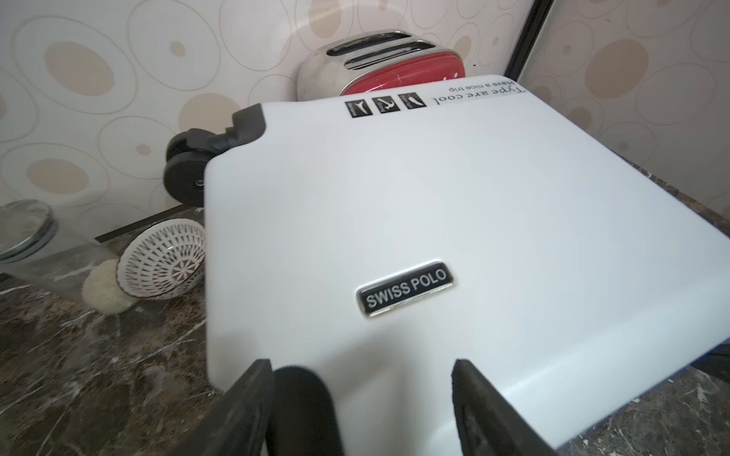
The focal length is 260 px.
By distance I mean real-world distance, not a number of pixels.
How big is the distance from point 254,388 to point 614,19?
834 millimetres

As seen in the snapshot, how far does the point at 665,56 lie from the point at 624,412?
1.980ft

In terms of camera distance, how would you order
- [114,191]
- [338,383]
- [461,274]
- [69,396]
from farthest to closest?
[114,191], [69,396], [461,274], [338,383]

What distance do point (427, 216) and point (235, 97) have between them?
0.41 meters

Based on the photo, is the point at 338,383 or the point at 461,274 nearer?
the point at 338,383

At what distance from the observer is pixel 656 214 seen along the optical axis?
16.8cm

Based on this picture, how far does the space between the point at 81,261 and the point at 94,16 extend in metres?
0.26

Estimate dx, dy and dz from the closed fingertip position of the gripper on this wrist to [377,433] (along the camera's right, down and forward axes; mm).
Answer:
(6, 27, 8)

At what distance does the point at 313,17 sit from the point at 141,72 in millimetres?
259

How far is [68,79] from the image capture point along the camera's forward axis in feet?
1.03

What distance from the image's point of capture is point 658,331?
12.9 cm

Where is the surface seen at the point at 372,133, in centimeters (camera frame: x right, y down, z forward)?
(0.8, -7.3, 21.1)

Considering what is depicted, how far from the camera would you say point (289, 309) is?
0.415ft

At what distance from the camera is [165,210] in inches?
18.68

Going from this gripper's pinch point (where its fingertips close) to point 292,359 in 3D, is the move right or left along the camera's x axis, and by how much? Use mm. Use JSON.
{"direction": "left", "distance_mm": 31}

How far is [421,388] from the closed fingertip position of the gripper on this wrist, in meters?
0.03

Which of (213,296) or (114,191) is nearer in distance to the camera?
(213,296)

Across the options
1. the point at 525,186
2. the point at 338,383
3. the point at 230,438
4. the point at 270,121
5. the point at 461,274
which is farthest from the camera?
the point at 270,121

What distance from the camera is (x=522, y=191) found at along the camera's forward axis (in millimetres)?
175

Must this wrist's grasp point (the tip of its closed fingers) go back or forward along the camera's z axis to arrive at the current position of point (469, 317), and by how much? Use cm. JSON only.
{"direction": "forward", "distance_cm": 3.1}

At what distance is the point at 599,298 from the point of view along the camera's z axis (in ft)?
0.44

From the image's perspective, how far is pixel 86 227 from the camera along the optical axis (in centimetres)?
43.2

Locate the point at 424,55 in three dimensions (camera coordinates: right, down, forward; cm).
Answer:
(8.8, -22.9, 36.3)

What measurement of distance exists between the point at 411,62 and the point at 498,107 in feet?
0.55

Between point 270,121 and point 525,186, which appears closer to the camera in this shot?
point 525,186

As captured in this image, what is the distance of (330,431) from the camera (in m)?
0.10

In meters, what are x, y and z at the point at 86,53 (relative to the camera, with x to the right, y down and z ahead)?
(-0.334, -0.198, 0.309)
